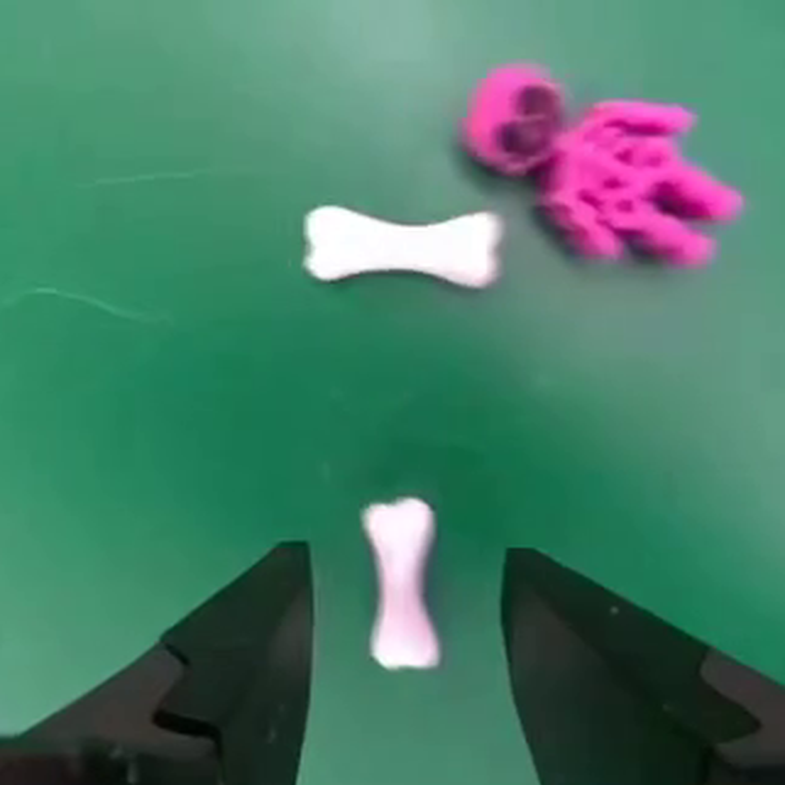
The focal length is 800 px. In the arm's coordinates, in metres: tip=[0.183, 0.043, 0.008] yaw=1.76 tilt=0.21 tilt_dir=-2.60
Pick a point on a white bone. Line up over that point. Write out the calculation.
White bone: pixel (402, 583)
Spot straight below the gripper: (418, 569)
Gap right in the image ≈ -0.001 m
Gap up in the image ≈ -0.002 m
Image right, in the arm's axes = (cos(yaw), sin(yaw)) = (cos(1.76), sin(1.76)) = (-0.188, 0.982)
Image up, in the arm's axes = (-sin(yaw), cos(yaw)) = (-0.982, -0.188)
Move = gap right × image right + gap up × image up = -0.001 × (-0.188, 0.982) + (-0.002) × (-0.982, -0.188) = (0.002, -0.001) m
Target = tip + move = (0.183, 0.043) + (0.002, -0.001) = (0.185, 0.042) m
Length of the move = √(0.002² + (-0.001)²) = 0.002 m
Lined up before the move (within 0.02 m)? 0.002 < 0.02, so yes
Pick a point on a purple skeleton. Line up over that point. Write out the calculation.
Purple skeleton: pixel (600, 167)
Spot straight below the gripper: (418, 569)
Gap right in the image ≈ 0.022 m
Gap up in the image ≈ 0.054 m
Image right, in the arm's axes = (cos(yaw), sin(yaw)) = (cos(1.76), sin(1.76)) = (-0.188, 0.982)
Image up, in the arm's axes = (-sin(yaw), cos(yaw)) = (-0.982, -0.188)
Move = gap right × image right + gap up × image up = 0.022 × (-0.188, 0.982) + 0.054 × (-0.982, -0.188) = (-0.057, 0.011) m
Target = tip + move = (0.183, 0.043) + (-0.057, 0.011) = (0.126, 0.054) m
Length of the move = √((-0.057)² + 0.011²) = 0.058 m
Lined up before the move (within 0.02 m)? 0.058 ≥ 0.02, so no
